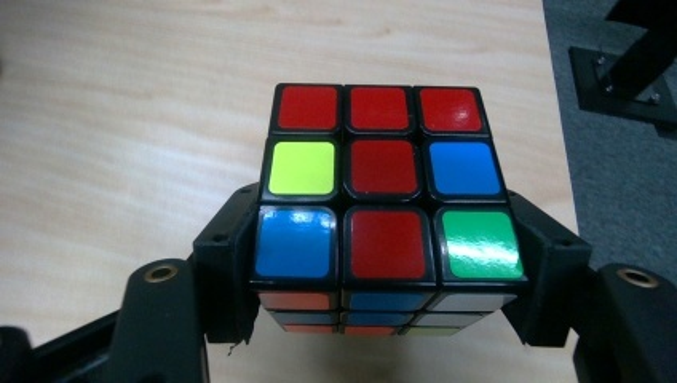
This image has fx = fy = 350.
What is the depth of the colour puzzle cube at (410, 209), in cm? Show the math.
Real span ≈ 5.2 cm
Opposite edges: (259, 207), (511, 212)
Span in the image = sqrt((511 - 259)^2 + (212 - 207)^2) = 252 px
Depth = focal length * real span / span in the image = 350 * 5.2 / 252 = 7.2 cm
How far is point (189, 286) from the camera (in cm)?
6.1
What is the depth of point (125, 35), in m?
0.212
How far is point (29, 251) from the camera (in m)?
0.142
